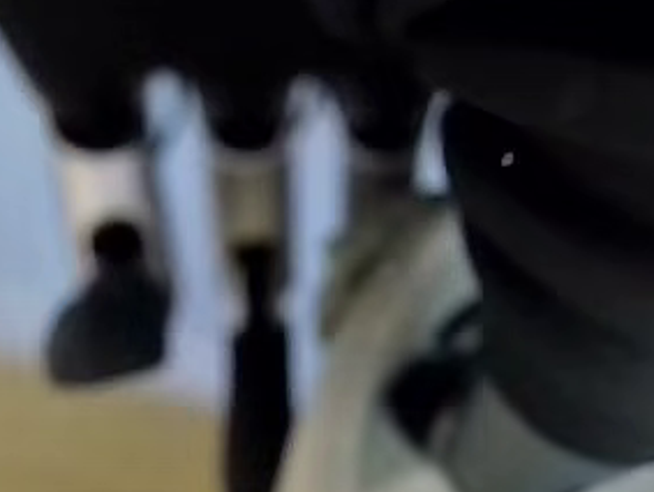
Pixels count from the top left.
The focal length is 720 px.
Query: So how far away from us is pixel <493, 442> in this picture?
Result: 9.5 cm
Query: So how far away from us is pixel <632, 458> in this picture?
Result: 7.8 cm
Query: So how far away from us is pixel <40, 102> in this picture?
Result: 10.7 cm
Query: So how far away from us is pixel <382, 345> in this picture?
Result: 10.2 cm
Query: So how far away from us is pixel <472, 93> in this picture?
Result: 7.1 cm
